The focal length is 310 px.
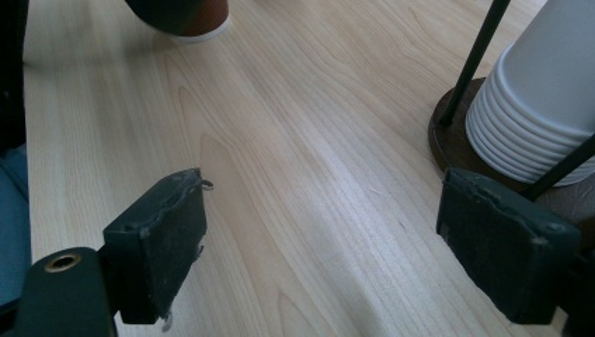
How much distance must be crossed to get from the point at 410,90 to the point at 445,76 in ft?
0.108

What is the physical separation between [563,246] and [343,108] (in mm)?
181

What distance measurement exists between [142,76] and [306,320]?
0.242 meters

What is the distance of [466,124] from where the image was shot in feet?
0.643

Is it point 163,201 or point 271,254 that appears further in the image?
point 271,254

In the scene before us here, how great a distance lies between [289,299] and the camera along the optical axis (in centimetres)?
16.4

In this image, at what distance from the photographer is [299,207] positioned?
0.192m

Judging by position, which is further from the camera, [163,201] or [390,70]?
[390,70]

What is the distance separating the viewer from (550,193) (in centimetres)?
17.2

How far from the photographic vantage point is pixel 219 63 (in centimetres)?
27.0

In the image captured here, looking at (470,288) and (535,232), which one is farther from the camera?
(470,288)

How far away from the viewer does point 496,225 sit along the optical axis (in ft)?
0.241

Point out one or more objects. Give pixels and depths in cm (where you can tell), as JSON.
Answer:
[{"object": "brown cup", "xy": [190, 17]}, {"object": "white cups", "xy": [539, 106], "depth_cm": 14.2}]

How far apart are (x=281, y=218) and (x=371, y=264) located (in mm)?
59

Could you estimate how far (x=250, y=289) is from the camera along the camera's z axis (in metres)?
0.168

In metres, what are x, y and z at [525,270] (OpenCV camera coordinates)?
(0.050, 0.022, 0.065)

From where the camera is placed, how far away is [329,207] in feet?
0.625

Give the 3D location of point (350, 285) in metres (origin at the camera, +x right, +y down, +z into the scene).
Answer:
(0.029, 0.064, 0.165)
